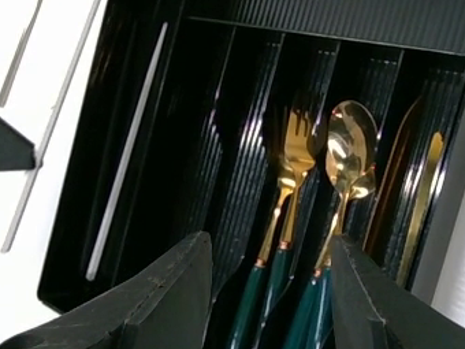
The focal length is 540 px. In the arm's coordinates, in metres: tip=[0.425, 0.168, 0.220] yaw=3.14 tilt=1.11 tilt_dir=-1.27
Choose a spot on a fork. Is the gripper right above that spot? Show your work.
Fork: at (297, 152)
Where the gripper would land: (440, 252)
Offset right in the image ≈ -0.093 m
Offset up in the image ≈ 0.065 m
Image right, in the arm's axes = (cos(yaw), sin(yaw)) = (cos(3.14), sin(3.14)) = (-1.000, 0.002)
Image up, in the arm's axes = (-sin(yaw), cos(yaw)) = (-0.002, -1.000)
Move = offset right × image right + offset up × image up = -0.093 × (-1.000, 0.002) + 0.065 × (-0.002, -1.000) = (0.093, -0.065) m
New position = tip + move = (0.425, 0.168) + (0.093, -0.065) = (0.518, 0.103) m
Distance to move = √(0.093² + (-0.065)²) = 0.113 m
Lined up (within 0.02 m)? 0.113 ≥ 0.02, so no
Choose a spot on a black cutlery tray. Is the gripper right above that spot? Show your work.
Black cutlery tray: at (376, 3)
Where the gripper would land: (440, 252)
Offset right in the image ≈ -0.041 m
Offset up in the image ≈ 0.163 m
Image right, in the arm's axes = (cos(yaw), sin(yaw)) = (cos(3.14), sin(3.14)) = (-1.000, 0.002)
Image up, in the arm's axes = (-sin(yaw), cos(yaw)) = (-0.002, -1.000)
Move = offset right × image right + offset up × image up = -0.041 × (-1.000, 0.002) + 0.163 × (-0.002, -1.000) = (0.041, -0.163) m
New position = tip + move = (0.425, 0.168) + (0.041, -0.163) = (0.466, 0.005) m
Distance to move = √(0.041² + (-0.163)²) = 0.168 m
Lined up (within 0.02 m)? 0.168 ≥ 0.02, so no
